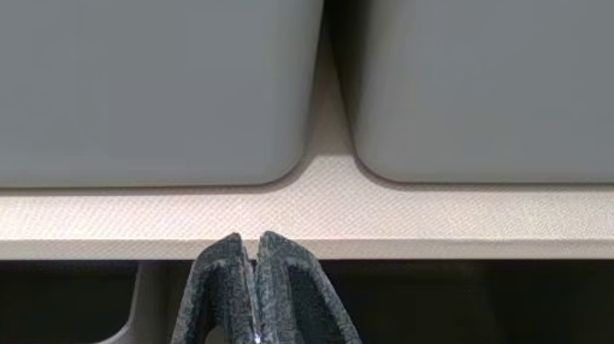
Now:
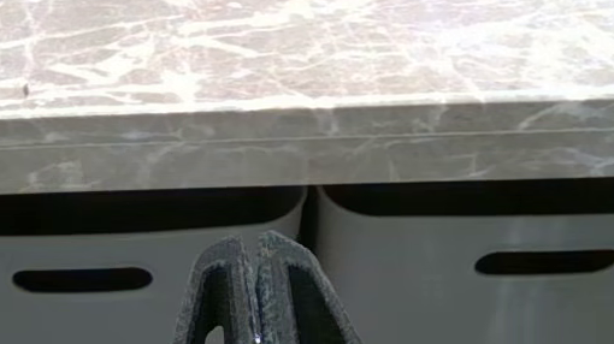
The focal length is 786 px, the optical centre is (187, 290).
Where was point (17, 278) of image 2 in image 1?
out of view
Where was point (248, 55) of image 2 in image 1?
out of view
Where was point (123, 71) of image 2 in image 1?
out of view
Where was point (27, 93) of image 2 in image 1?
out of view
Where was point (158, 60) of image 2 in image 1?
out of view
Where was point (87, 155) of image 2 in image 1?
out of view
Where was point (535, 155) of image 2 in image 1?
out of view
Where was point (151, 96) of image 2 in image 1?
out of view
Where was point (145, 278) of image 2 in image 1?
out of view
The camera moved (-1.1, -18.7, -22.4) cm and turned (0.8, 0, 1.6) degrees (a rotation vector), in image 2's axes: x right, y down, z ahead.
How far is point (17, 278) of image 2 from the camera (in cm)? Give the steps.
Same point in image 1: out of view, so can't triangulate
Depth ≈ 45.1 cm
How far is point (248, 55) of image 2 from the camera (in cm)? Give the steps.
Same point in image 1: out of view, so can't triangulate
Depth ≈ 29.3 cm
